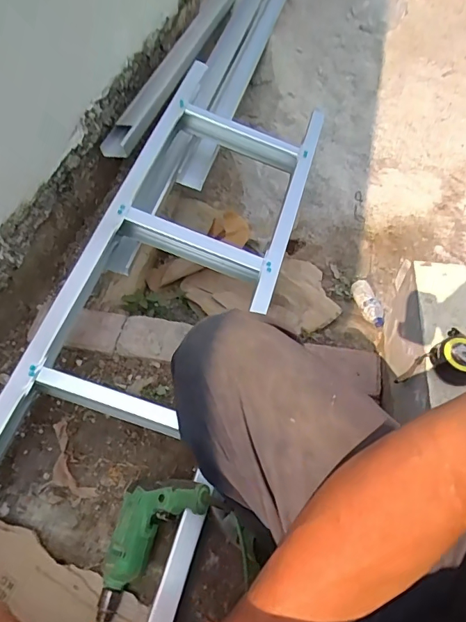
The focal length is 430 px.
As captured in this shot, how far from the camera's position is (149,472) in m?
0.846

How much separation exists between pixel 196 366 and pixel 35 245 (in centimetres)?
78.6

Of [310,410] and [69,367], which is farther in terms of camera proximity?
[69,367]

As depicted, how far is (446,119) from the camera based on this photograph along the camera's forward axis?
1775 mm

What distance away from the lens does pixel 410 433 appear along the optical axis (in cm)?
31.9

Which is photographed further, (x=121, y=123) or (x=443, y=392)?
(x=121, y=123)

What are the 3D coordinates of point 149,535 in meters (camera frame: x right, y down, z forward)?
(-0.141, 0.378, 0.731)

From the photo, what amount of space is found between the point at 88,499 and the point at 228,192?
108.0 centimetres

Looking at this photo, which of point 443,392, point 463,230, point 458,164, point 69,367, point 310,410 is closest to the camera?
point 310,410

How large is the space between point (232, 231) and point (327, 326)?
0.422 meters

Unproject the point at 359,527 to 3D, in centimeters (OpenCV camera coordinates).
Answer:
(8.9, 15.2, 30.5)

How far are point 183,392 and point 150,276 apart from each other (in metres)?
0.998

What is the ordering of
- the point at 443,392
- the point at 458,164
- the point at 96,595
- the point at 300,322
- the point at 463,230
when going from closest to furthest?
the point at 443,392 < the point at 96,595 < the point at 300,322 < the point at 463,230 < the point at 458,164

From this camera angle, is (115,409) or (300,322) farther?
(300,322)

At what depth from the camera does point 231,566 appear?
0.749m

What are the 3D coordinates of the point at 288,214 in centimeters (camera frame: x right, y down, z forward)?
(15.7, -27.3, 123.2)

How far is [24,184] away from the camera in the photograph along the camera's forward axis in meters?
0.968

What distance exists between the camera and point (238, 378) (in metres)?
0.410

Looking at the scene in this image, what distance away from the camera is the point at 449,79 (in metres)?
1.916

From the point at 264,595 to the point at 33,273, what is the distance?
0.935 m

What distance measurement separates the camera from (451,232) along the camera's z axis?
1.492m

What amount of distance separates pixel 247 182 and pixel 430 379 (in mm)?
1128

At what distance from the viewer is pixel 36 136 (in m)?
0.974
